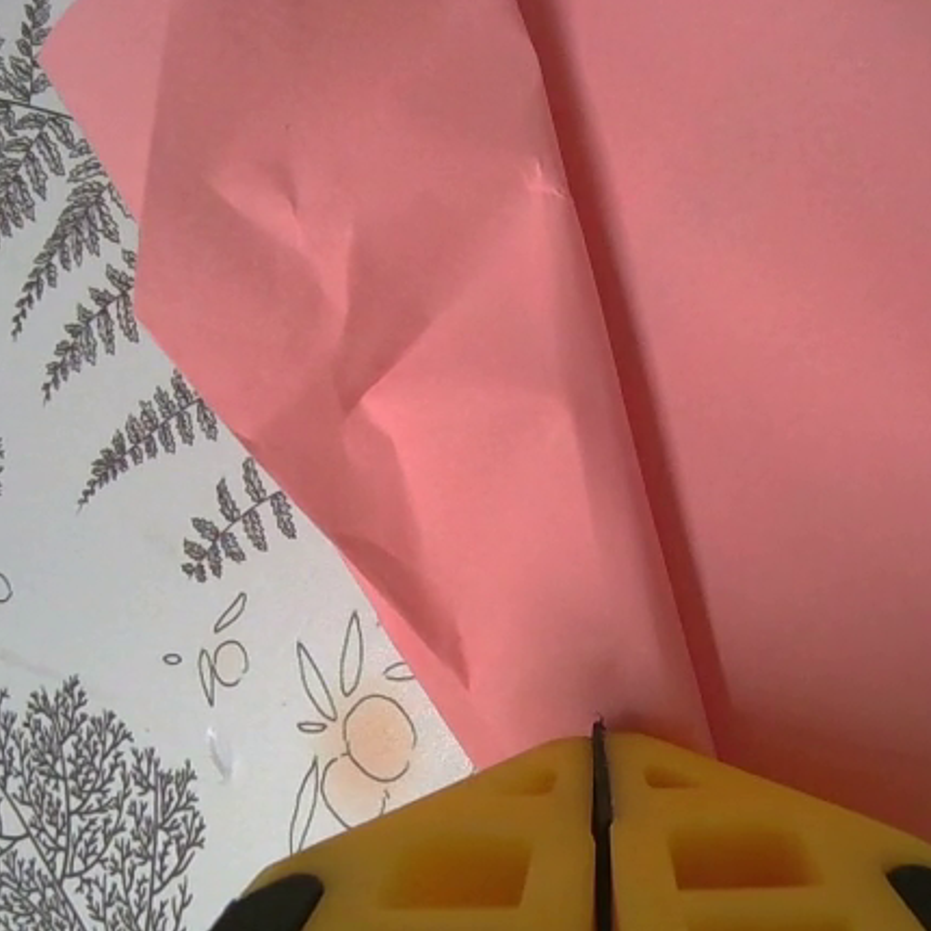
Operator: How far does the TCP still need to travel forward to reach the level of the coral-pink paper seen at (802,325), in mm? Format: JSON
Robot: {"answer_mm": 19}
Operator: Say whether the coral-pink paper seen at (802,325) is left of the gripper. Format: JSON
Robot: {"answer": false}
